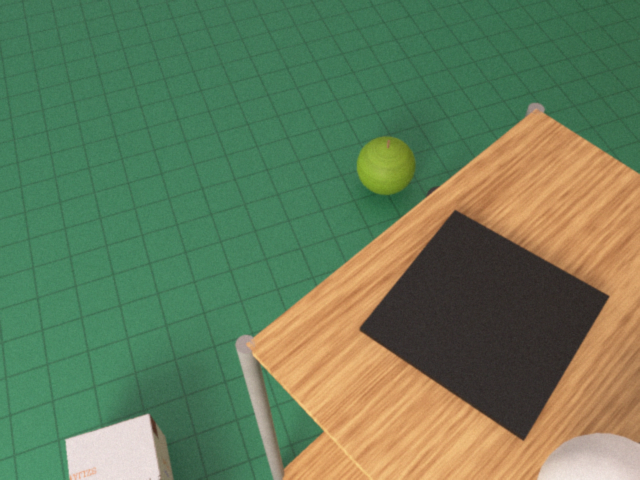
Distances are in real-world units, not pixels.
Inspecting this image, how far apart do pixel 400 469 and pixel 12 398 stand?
1.450 feet

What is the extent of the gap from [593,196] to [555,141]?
0.046m

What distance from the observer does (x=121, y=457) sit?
0.511m

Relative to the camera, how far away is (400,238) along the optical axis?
1.235ft

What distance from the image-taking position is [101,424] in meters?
0.590

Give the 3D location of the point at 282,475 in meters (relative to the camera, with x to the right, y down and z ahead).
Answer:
(-0.032, 0.198, 0.549)

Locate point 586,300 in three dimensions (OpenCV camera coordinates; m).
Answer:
(0.142, 0.032, 0.348)

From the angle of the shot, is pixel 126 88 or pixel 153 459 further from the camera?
pixel 126 88

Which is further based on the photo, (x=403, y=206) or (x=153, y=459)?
(x=403, y=206)

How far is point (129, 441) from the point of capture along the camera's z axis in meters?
0.518

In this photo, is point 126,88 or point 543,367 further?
point 126,88

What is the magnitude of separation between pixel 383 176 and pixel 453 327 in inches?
14.40

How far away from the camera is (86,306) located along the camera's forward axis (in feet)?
2.155

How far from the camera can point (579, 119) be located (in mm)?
792

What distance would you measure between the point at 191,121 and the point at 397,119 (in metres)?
0.251

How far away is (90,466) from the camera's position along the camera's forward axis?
0.507 metres

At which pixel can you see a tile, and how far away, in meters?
(487, 321), 0.342 meters

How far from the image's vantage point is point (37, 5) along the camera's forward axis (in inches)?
36.53
